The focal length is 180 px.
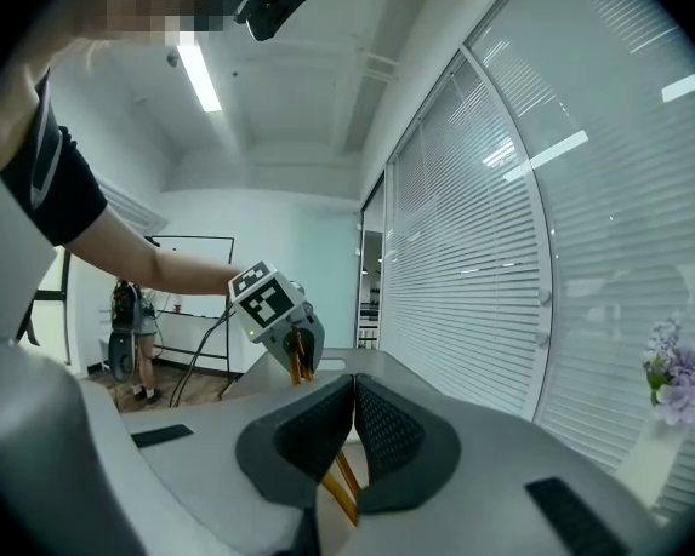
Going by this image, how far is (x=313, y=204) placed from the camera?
2438mm

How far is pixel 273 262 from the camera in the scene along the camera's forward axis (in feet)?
7.392

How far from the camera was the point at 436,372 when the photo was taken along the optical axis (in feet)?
2.276

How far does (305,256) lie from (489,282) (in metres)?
2.099

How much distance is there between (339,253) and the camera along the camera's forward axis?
2.394 metres

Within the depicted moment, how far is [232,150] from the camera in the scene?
2381 millimetres

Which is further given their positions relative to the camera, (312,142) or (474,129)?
(312,142)

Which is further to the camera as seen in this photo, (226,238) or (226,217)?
(226,217)

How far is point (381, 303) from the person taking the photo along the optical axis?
141.0 centimetres

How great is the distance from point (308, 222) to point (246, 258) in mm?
934

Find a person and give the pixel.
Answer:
(148,327)

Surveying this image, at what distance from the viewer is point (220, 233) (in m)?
2.194

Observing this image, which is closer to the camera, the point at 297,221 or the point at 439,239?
the point at 439,239

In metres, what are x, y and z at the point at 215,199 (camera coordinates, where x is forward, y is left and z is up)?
(2.235, 1.908, 1.130)

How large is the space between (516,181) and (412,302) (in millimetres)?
745

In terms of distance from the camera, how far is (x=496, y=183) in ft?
1.536

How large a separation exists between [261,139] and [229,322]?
111.49 inches

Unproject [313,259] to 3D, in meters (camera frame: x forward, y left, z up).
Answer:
(2.332, 0.436, 0.233)
